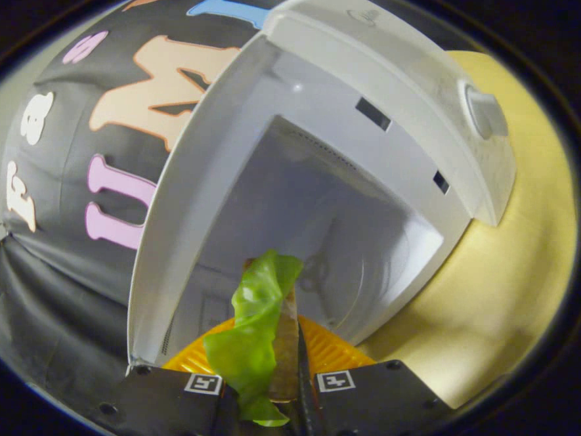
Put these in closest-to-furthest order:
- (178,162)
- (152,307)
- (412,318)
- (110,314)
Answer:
1. (178,162)
2. (152,307)
3. (412,318)
4. (110,314)

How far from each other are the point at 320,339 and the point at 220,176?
10.7 centimetres

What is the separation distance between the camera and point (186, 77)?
1.132 ft

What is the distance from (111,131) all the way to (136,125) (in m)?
0.081

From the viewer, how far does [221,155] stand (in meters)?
0.081

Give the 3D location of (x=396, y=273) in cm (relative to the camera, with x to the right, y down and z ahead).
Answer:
(10.8, 6.1, 18.6)

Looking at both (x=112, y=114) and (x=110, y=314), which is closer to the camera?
(x=112, y=114)

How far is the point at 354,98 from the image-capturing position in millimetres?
84

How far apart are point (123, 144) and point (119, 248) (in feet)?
1.166

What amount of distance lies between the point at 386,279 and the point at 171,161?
0.700 ft

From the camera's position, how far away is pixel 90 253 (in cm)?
43.9

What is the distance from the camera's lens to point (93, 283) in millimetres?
468

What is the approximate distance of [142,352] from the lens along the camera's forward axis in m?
0.118

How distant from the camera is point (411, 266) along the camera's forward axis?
17.5cm

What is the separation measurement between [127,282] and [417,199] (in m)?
0.790

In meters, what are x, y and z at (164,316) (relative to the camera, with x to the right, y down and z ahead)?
(-0.082, 0.075, 0.106)

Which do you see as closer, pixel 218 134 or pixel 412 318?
pixel 218 134

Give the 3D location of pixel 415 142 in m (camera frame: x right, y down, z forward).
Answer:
(0.075, -0.051, 0.100)

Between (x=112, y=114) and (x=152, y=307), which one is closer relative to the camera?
(x=152, y=307)

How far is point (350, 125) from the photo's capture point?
0.304 feet

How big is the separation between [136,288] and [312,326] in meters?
0.109

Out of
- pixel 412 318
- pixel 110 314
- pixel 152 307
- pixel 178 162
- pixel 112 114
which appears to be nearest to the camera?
pixel 178 162

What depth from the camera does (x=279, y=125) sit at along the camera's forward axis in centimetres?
9.5
